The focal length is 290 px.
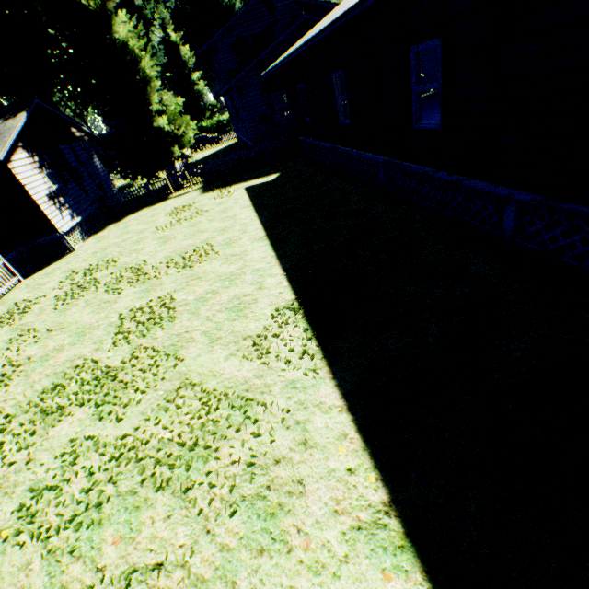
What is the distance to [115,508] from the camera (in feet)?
12.2

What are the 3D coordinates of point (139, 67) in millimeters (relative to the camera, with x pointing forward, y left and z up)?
(19266, 10145, 14841)

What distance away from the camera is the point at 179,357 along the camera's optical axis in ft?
18.7

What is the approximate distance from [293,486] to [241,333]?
3.04 meters

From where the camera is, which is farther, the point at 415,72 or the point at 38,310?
the point at 38,310

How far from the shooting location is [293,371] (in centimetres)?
471

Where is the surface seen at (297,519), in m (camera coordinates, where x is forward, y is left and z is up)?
(3.09, -0.03, -2.36)

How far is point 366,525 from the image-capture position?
2893mm

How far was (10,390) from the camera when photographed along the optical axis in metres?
6.44

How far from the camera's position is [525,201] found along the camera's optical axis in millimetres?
5008

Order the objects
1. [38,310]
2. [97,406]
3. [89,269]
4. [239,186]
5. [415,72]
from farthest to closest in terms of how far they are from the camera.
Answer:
[239,186] > [89,269] > [38,310] > [415,72] > [97,406]

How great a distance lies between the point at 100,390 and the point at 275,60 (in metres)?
20.9

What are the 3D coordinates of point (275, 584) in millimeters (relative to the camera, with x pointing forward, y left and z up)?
(2723, 174, -2684)

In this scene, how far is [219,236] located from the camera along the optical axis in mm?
10766

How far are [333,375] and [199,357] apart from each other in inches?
105

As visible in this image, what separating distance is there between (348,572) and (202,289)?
21.2ft

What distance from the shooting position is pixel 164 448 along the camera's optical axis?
4211 mm

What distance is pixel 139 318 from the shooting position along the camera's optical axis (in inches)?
293

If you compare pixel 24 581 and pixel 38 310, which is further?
pixel 38 310

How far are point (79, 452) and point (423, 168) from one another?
29.7 feet

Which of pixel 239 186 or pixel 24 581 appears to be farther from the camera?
pixel 239 186

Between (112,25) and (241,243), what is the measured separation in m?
18.5

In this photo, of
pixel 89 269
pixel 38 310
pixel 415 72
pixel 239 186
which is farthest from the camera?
pixel 239 186
